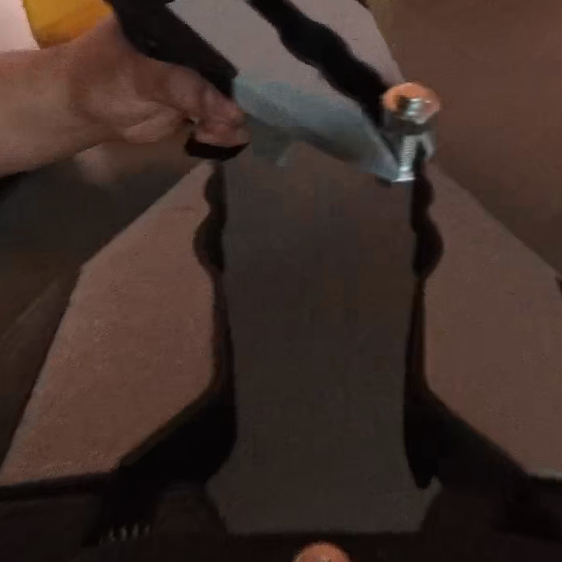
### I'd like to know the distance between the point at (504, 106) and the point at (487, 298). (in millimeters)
244 mm

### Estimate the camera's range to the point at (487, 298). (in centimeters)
8.8 cm

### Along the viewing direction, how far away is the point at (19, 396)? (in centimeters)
7.7 cm

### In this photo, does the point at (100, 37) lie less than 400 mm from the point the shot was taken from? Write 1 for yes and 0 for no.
1

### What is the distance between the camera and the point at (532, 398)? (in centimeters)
7.2 cm

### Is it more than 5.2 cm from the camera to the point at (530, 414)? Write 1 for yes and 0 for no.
1

